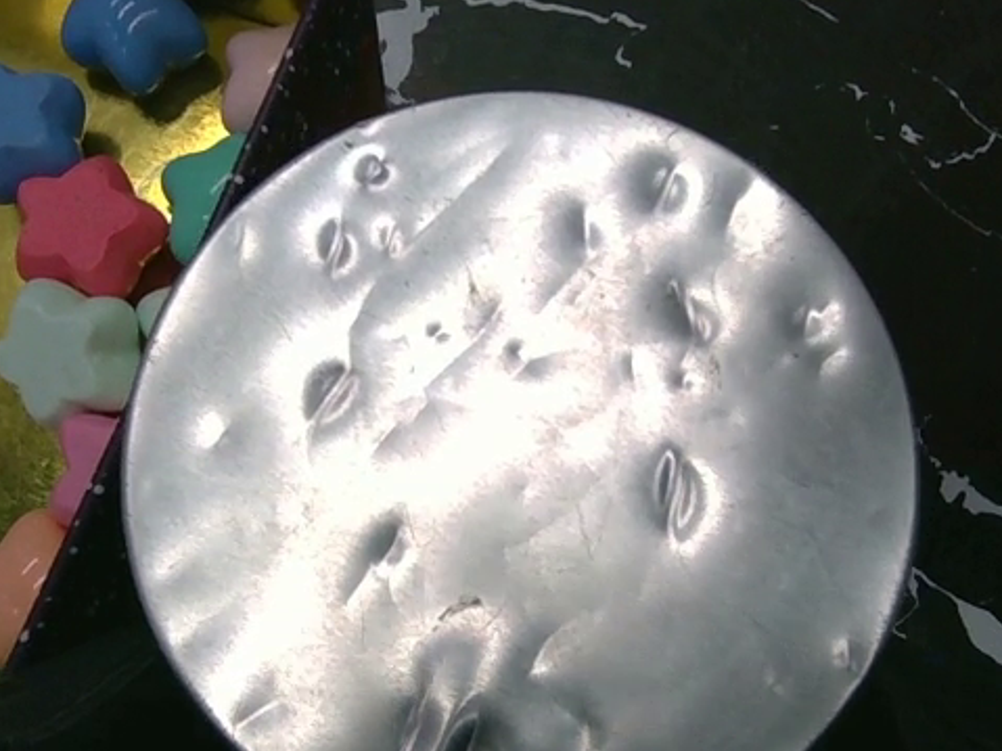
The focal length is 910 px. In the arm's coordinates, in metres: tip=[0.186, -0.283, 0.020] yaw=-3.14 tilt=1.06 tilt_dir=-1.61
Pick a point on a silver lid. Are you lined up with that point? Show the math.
Silver lid: at (521, 425)
Where the gripper would land if lowered vertically: (513, 582)
Gap right in the picture ≈ -0.003 m
Gap up in the picture ≈ 0.010 m
Picture right, in the arm's axes = (cos(yaw), sin(yaw)) = (cos(-3.14), sin(-3.14)) = (-1.000, -0.002)
Picture up, in the arm's axes = (-sin(yaw), cos(yaw)) = (0.002, -1.000)
Move = gap right × picture right + gap up × picture up = -0.003 × (-1.000, -0.002) + 0.010 × (0.002, -1.000) = (0.003, -0.010) m
Goal = tip + move = (0.186, -0.283) + (0.003, -0.010) = (0.189, -0.293) m
Distance to move = √(0.003² + (-0.010)²) = 0.010 m
Lined up (within 0.02 m)? 0.010 < 0.02, so yes
